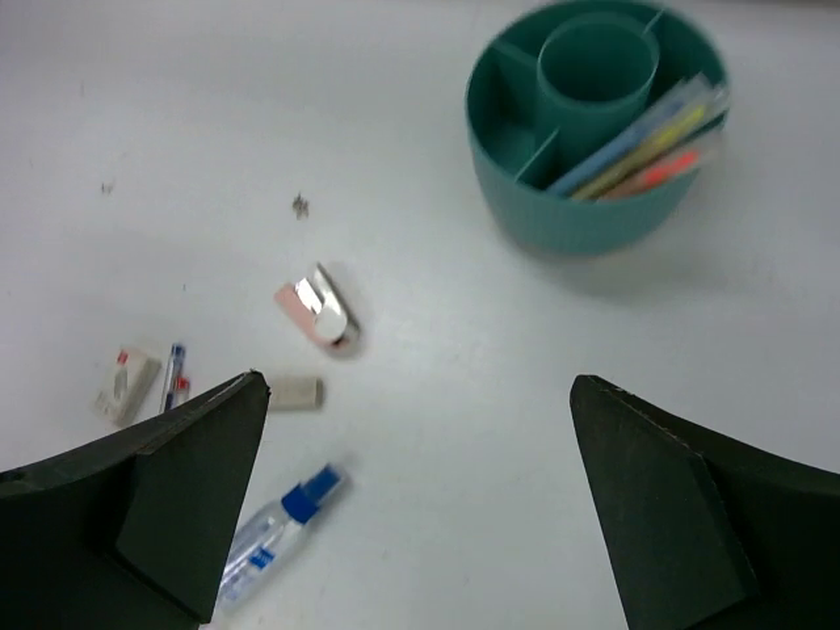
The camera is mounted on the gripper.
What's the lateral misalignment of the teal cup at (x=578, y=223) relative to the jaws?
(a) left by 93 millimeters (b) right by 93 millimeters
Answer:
b
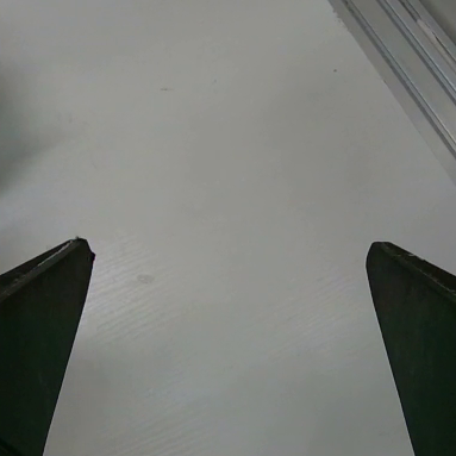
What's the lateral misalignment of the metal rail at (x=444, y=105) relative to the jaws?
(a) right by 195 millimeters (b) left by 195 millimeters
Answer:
a
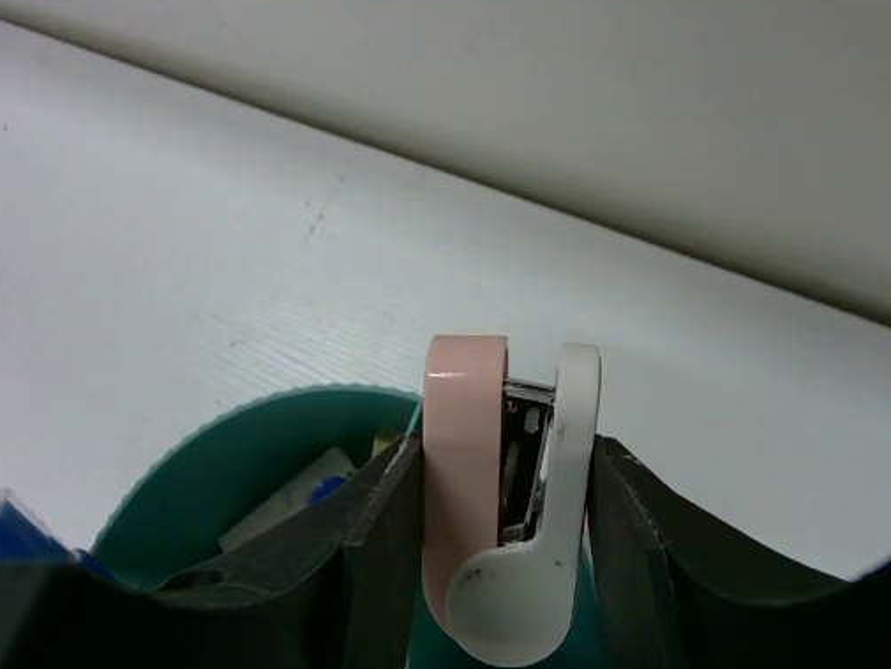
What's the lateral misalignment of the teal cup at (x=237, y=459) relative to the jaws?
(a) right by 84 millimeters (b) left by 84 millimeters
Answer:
b
